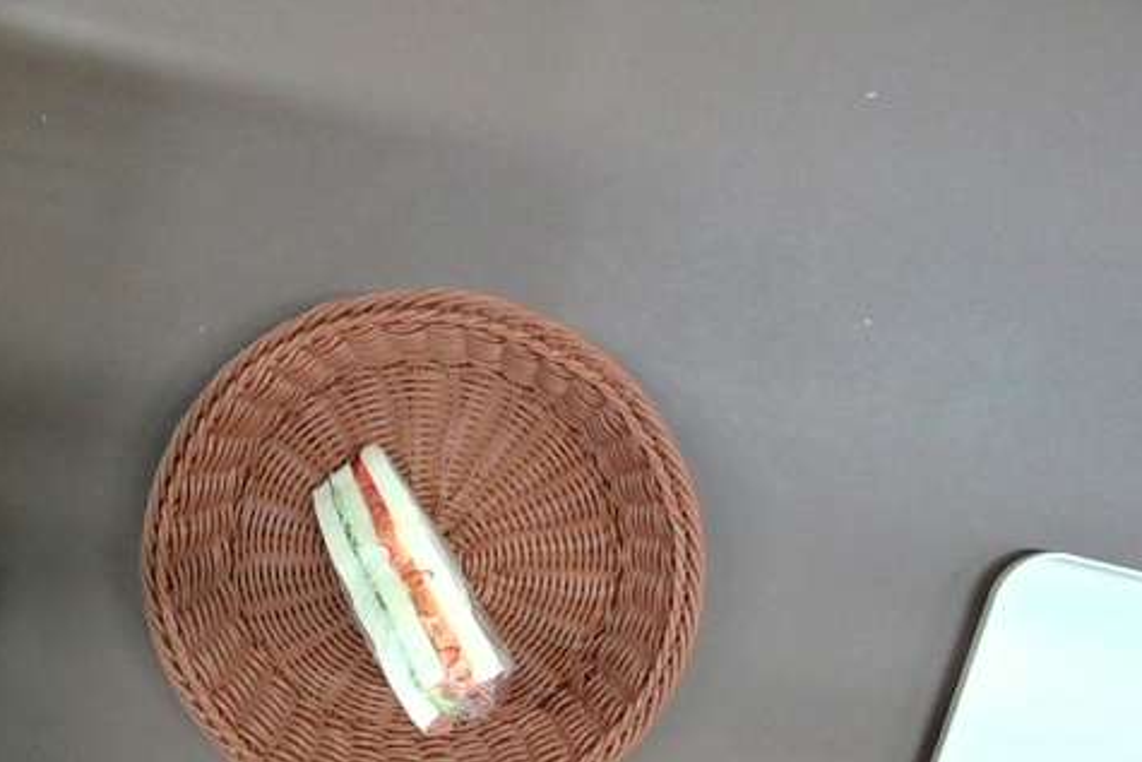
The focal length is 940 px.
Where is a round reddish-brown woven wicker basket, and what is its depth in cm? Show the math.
Position in the image: (268, 739)
Opposite edges: (143, 562), (703, 562)
Size in pixels = 703 - 143 = 560 px
Real size ~ 29.1 cm
Depth = focal length * real size / size in pixels = 940 * 29.1 / 560 = 48.8 cm
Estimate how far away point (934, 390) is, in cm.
52.9
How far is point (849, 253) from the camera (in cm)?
51.6
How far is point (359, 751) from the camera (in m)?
0.538
